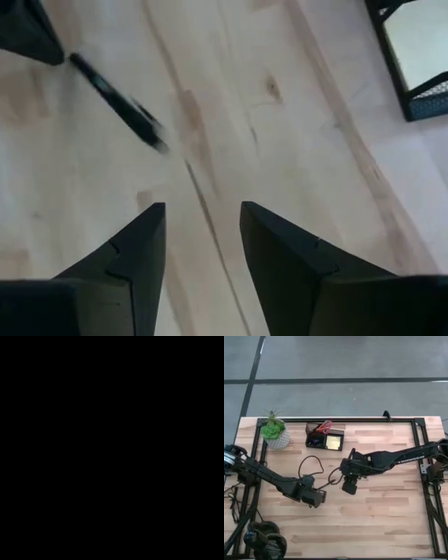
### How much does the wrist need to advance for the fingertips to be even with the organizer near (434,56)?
roughly 6.1 inches

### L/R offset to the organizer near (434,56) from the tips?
right: 7.5 inches

